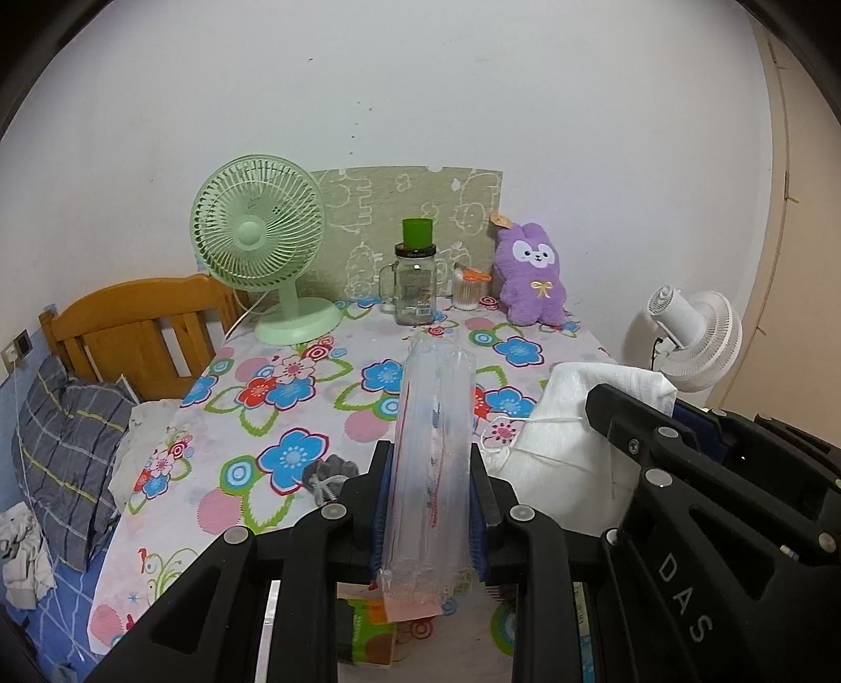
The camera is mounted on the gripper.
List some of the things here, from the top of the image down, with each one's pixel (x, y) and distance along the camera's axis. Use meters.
1. green desk fan: [258, 222], 0.371 m
2. small plastic container: [469, 286], 0.616 m
3. purple plush toy: [532, 291], 0.572 m

